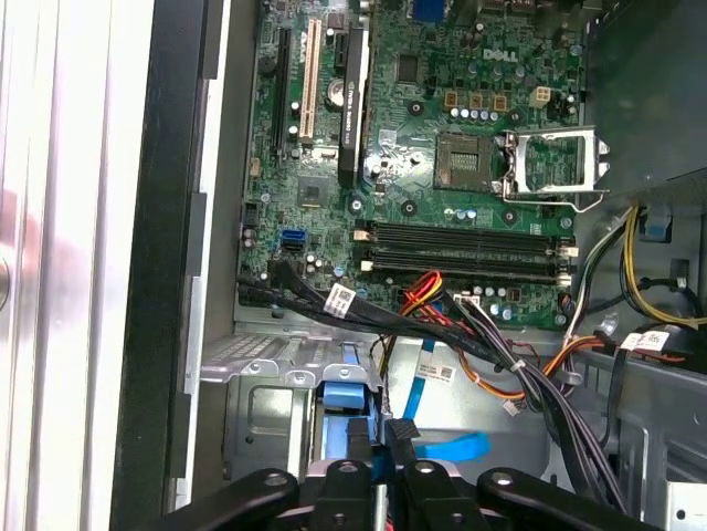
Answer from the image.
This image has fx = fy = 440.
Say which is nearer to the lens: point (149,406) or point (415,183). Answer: Point (149,406).
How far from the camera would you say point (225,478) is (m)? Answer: ~0.324 m.
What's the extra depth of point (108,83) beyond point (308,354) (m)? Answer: ~0.118 m.
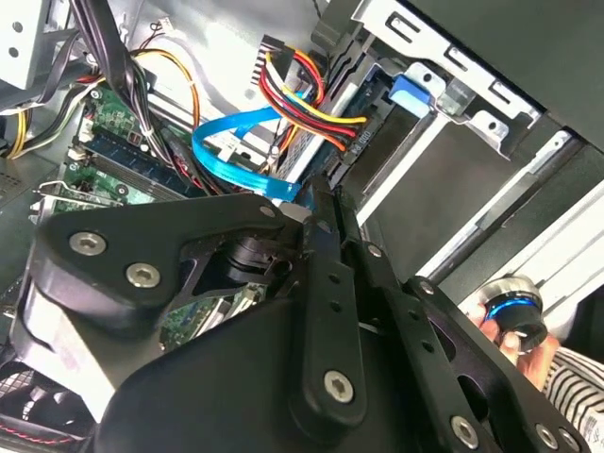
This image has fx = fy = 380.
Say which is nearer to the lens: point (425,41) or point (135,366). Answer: Point (135,366).
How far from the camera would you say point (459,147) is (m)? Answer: ~0.243 m.
